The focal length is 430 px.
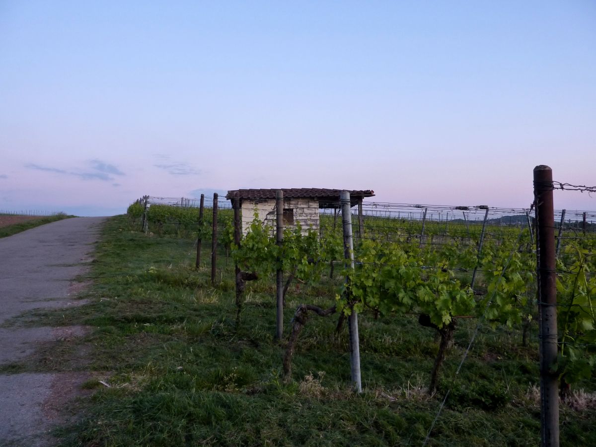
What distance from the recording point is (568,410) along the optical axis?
401cm

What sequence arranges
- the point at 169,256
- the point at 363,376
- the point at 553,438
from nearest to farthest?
the point at 553,438 < the point at 363,376 < the point at 169,256

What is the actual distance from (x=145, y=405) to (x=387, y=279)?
2.58 meters

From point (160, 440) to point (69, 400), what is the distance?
1329 mm

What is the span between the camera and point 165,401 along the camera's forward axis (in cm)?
346

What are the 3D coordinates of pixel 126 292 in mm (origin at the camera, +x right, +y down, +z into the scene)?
(-3225, 1306, 8086)

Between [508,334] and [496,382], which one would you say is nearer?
[496,382]

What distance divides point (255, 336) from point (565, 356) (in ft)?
13.3

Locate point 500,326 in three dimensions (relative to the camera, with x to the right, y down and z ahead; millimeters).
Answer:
(3546, 1806, 7516)

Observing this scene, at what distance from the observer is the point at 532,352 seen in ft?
20.1

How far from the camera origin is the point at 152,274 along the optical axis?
9547 millimetres

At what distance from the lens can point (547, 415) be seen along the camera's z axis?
2.84m

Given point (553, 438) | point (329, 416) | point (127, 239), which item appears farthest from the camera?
point (127, 239)

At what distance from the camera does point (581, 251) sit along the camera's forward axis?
3590 millimetres

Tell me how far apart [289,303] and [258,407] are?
436 cm

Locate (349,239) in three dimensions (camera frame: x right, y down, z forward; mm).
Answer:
(546, 171, 4555)

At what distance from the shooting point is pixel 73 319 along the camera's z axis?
6.52 metres

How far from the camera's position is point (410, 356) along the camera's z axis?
5746 millimetres

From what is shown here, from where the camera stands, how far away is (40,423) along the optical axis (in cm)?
346

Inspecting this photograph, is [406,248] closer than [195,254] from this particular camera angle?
Yes

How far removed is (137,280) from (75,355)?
426 centimetres

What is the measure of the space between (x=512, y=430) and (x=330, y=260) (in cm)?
360

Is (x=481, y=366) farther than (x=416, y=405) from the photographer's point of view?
Yes
